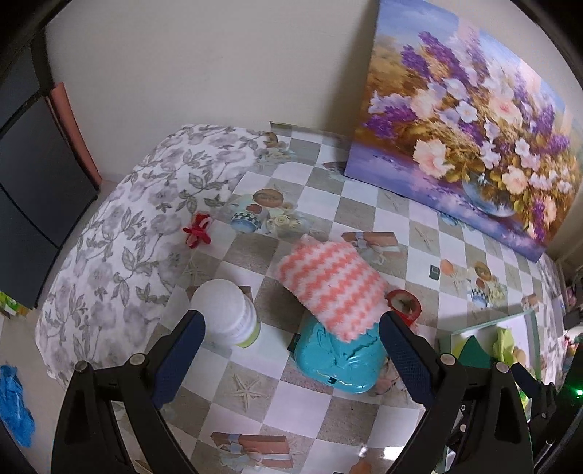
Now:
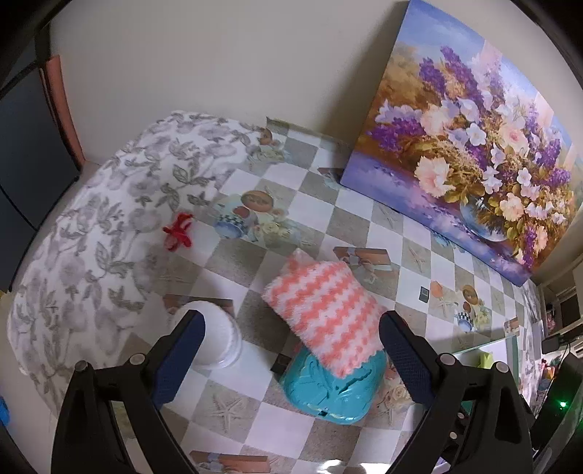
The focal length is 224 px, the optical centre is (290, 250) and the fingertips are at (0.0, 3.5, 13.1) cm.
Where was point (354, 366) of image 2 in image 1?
[358, 331]
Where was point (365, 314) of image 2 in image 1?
[368, 285]
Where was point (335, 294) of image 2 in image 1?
[338, 268]
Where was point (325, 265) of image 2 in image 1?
[328, 244]
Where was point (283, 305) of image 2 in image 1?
[290, 279]
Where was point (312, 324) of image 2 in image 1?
[316, 293]
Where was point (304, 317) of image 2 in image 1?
[308, 288]
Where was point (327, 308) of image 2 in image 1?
[330, 279]
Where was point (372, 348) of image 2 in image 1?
[375, 315]
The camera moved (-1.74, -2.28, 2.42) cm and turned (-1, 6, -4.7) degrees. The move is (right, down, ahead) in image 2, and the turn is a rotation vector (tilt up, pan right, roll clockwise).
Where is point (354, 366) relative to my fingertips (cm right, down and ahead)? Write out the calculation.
In image 1: (358, 331)
Lens distortion: too large to triangulate
Estimated depth ≈ 15.7 cm
Right of the camera ≈ 5.1 cm
Down from the camera ≈ 9.3 cm
From the fingertips = (right, down, depth) − fingertips = (5.1, 9.3, 15.7) − (0.0, 3.5, 13.1) = (5.1, 5.8, 2.6) cm
Is that point where the fingertips would close? no
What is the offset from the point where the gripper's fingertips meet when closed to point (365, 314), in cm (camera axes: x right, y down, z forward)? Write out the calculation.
In image 1: (368, 285)
Lens distortion: too large to triangulate
Estimated depth ≈ 19.0 cm
Right of the camera ≈ 6.8 cm
Down from the camera ≈ 5.8 cm
From the fingertips = (right, down, depth) − fingertips = (6.8, 5.8, 19.0) − (0.0, 3.5, 13.1) = (6.8, 2.3, 5.9) cm
Is that point where the fingertips would close? no
